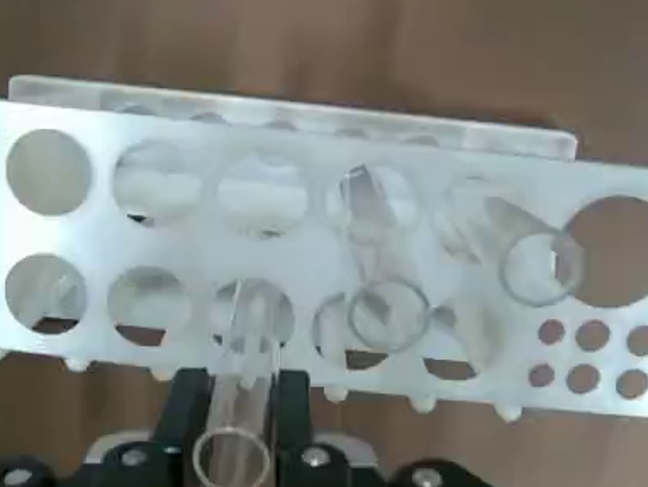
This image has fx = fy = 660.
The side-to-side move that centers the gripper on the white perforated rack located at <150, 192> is twenty-seven millimetres left.
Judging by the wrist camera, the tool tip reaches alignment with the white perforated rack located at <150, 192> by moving up.
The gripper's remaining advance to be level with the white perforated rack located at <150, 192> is twenty-eight millimetres.
